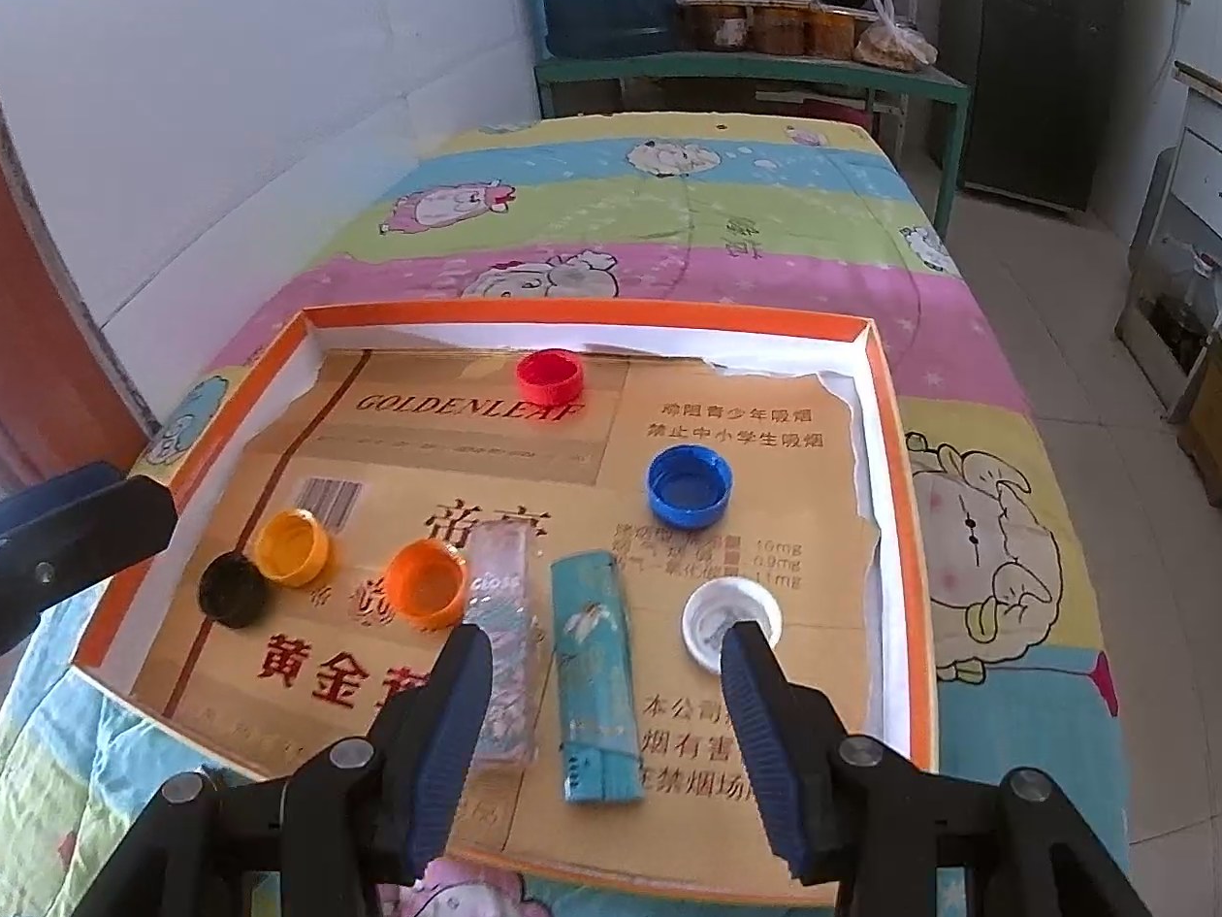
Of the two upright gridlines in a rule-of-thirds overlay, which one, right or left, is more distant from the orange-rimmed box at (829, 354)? Left.
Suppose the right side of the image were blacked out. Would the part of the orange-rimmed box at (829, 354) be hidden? Yes.
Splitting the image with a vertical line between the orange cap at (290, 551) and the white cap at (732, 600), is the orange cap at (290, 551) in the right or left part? Left.
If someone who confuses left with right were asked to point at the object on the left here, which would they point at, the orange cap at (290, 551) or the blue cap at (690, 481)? The blue cap.
